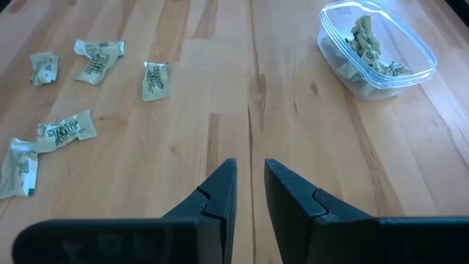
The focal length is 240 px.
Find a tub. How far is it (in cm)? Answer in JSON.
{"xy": [377, 50], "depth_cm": 29.7}
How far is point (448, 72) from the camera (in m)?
0.322
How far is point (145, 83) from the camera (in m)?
0.283
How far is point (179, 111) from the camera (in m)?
0.269
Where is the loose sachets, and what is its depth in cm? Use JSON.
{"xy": [153, 79], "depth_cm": 28.7}
